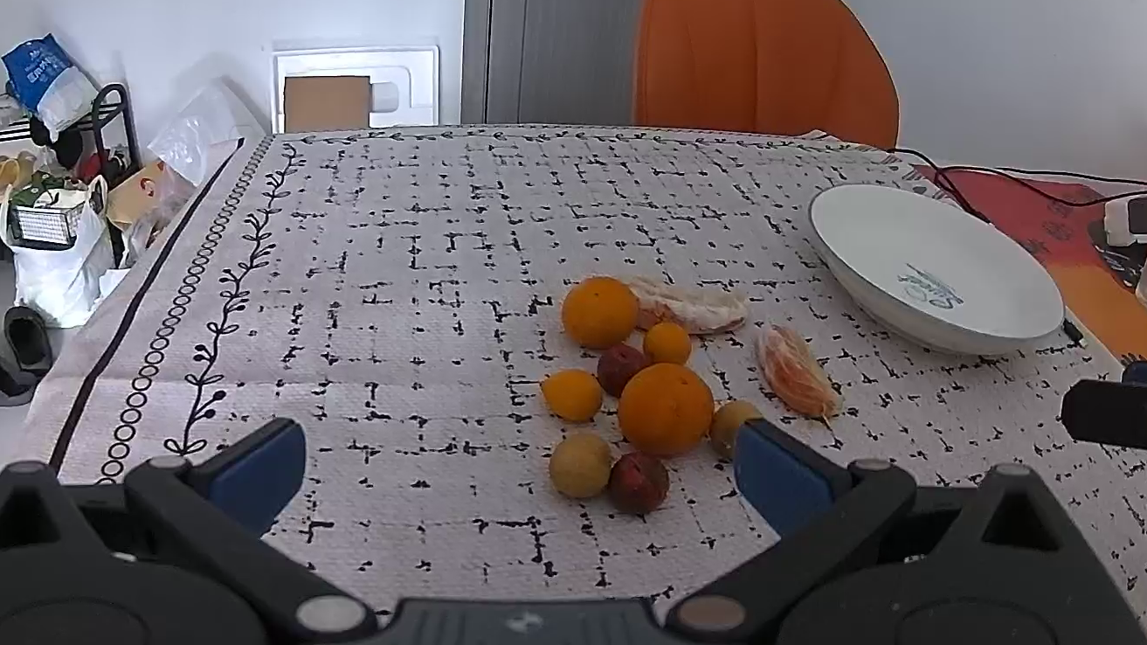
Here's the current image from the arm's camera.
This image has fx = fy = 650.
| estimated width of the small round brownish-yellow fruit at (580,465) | 2.4 centimetres |
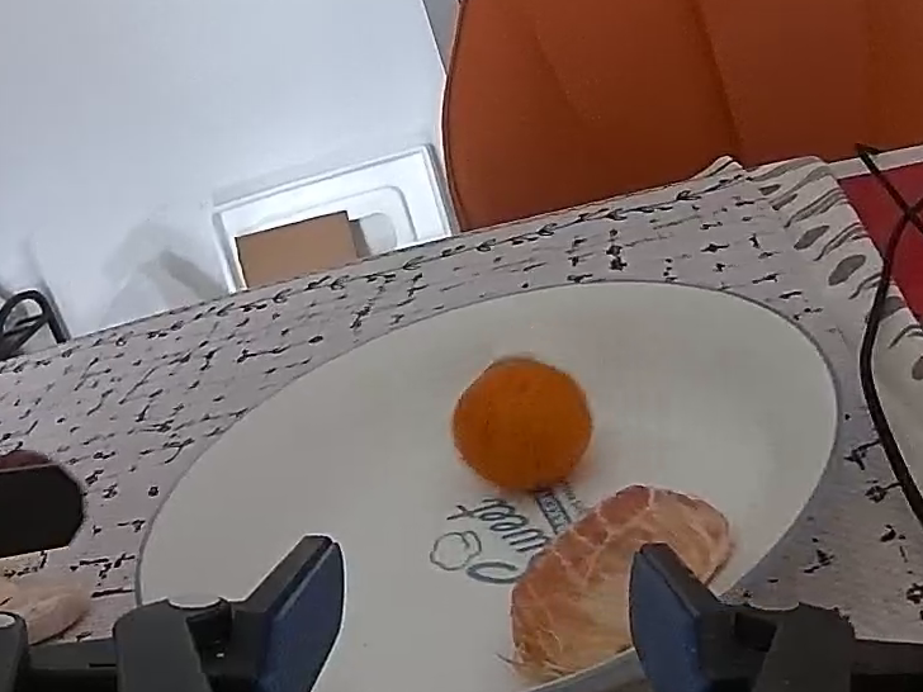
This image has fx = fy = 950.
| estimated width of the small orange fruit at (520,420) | 4.1 centimetres |
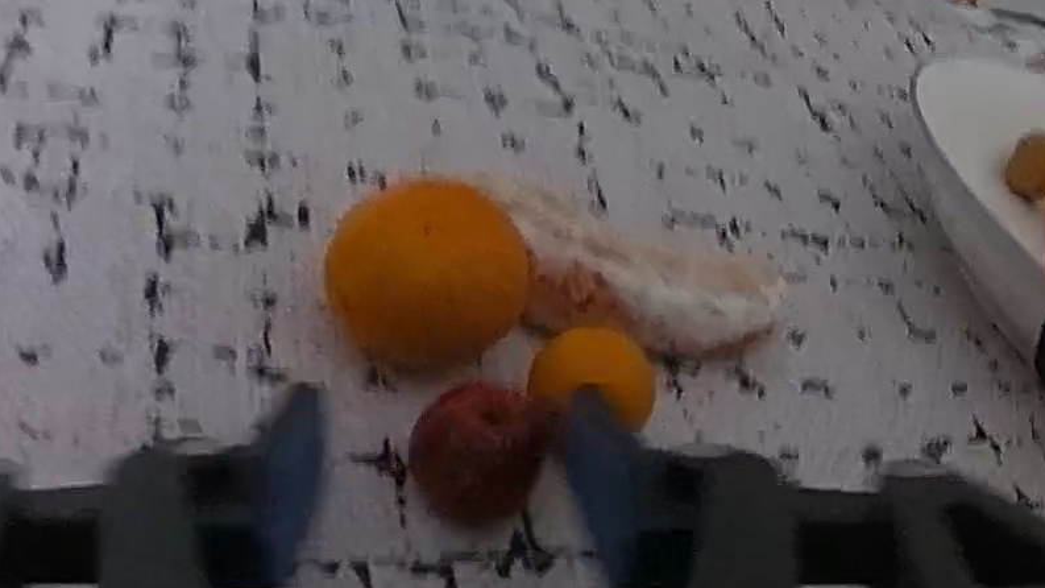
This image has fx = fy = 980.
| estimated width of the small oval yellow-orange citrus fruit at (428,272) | 3.8 centimetres |
